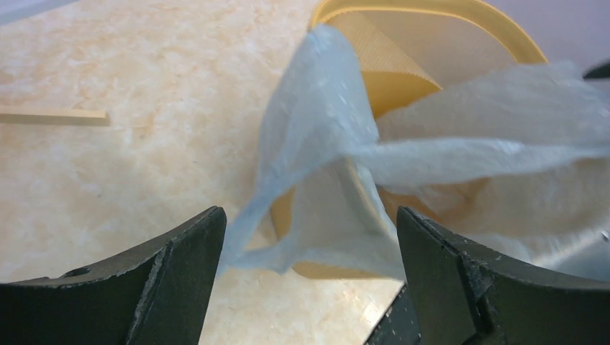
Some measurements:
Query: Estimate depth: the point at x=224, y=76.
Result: Approximately 0.538 meters
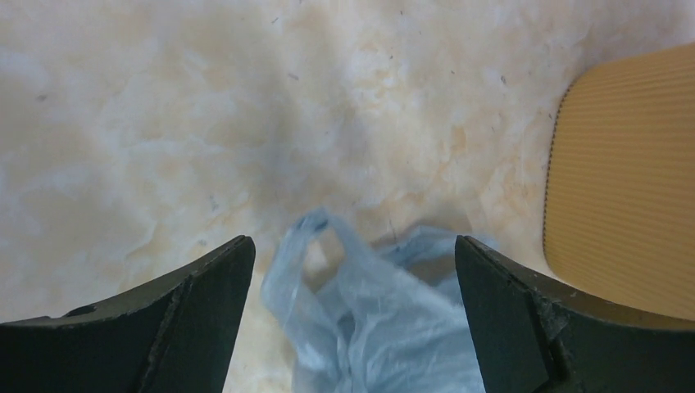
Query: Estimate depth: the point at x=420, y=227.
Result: Approximately 0.264 meters
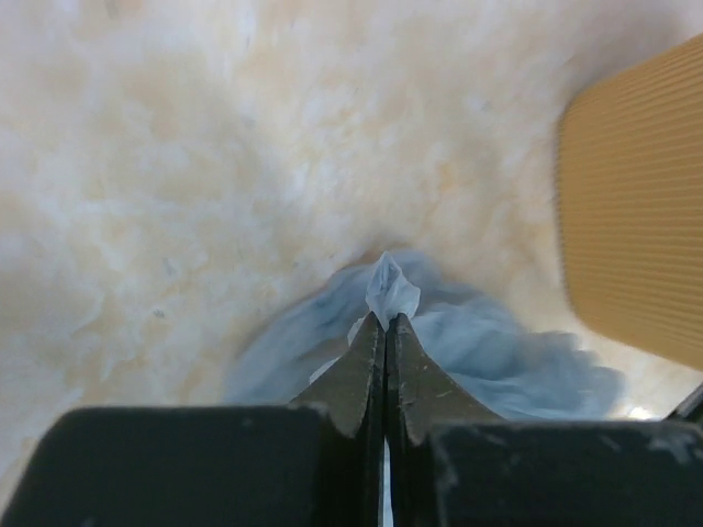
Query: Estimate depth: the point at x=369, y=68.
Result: Approximately 0.287 meters
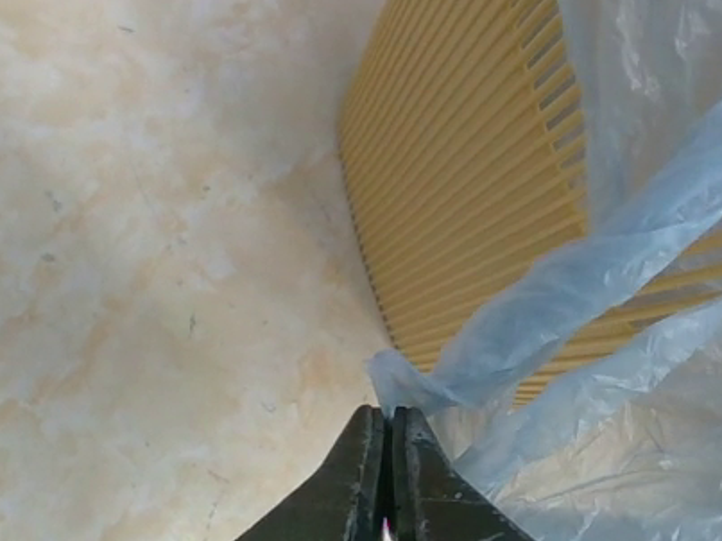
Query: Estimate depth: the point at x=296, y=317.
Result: Approximately 0.375 meters
